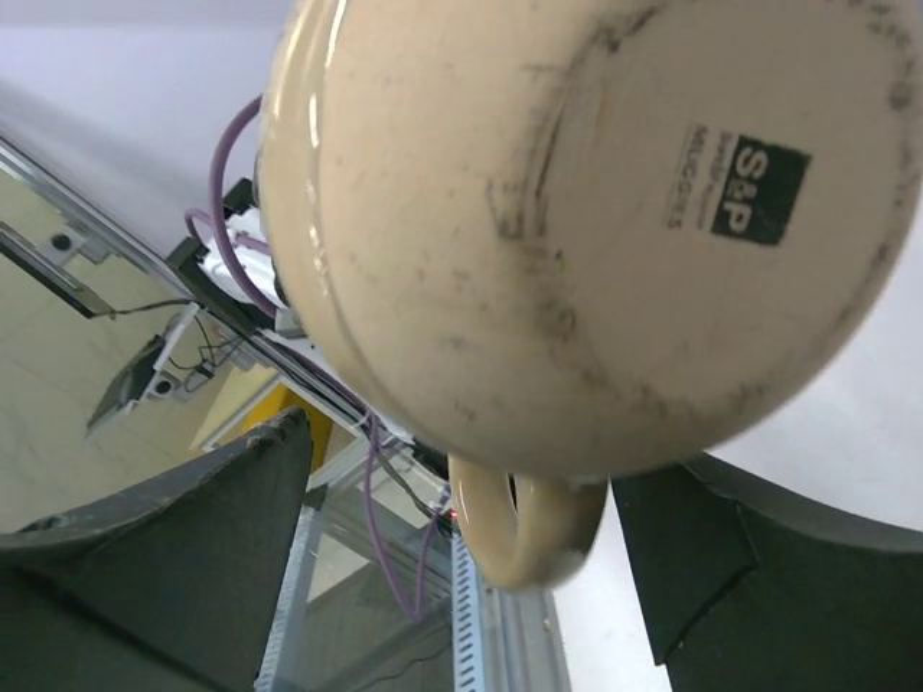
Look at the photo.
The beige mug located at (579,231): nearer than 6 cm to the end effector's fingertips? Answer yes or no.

no

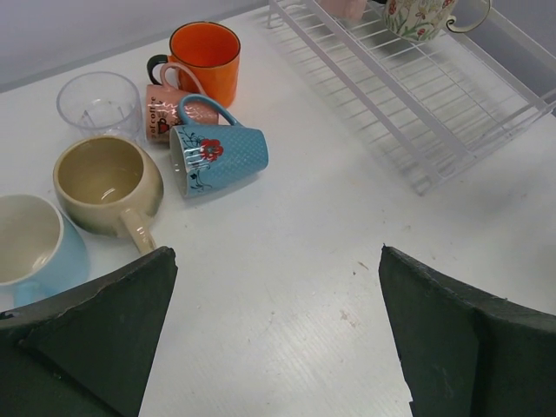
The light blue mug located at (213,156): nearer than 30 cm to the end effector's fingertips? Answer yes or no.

yes

